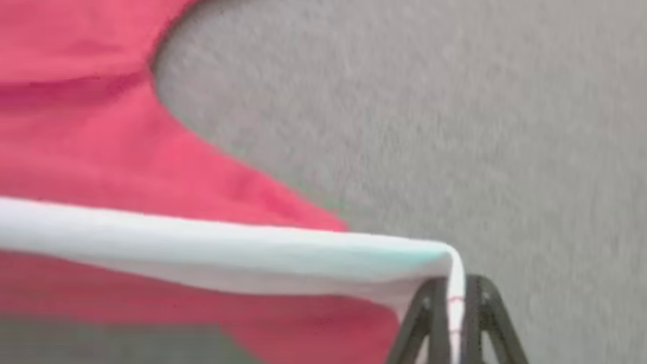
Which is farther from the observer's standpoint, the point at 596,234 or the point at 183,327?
the point at 596,234

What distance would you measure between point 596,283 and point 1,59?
0.23m

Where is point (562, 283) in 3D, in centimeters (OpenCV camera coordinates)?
(9.6, 4.1, 22.2)

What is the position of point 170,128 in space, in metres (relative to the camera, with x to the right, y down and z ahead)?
(-0.052, -0.018, 0.224)

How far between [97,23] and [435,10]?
139 mm

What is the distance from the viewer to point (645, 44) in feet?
0.96

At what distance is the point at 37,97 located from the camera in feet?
0.72

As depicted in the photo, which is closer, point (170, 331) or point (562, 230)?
point (170, 331)

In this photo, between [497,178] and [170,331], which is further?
[497,178]

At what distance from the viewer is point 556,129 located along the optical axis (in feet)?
0.84

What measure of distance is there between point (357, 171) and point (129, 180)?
7.9 centimetres

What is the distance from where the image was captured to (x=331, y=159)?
234mm

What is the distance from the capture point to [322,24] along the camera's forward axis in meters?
0.26

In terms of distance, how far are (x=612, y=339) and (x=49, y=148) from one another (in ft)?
0.71

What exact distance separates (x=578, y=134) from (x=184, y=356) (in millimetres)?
188

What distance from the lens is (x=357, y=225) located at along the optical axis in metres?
0.22

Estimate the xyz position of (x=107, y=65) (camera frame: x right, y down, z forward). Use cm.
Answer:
(-7.3, -3.9, 22.8)

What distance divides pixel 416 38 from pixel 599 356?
0.519ft

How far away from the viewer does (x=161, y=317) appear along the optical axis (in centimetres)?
20.0

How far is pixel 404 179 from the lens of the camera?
0.766 feet

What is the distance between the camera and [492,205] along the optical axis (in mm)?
233
